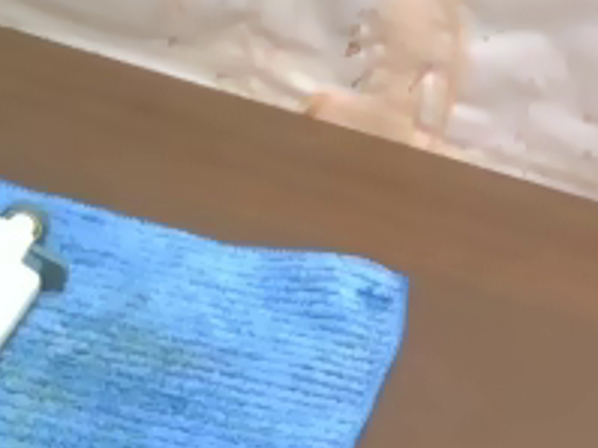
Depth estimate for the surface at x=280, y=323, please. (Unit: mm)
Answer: 429 mm
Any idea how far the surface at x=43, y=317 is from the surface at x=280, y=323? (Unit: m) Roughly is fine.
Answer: 0.09 m
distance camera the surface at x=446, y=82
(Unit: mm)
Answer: 612 mm
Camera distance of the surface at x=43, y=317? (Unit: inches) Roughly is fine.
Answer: 16 in
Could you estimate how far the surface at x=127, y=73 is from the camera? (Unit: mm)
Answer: 653 mm
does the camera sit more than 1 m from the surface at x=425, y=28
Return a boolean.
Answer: false
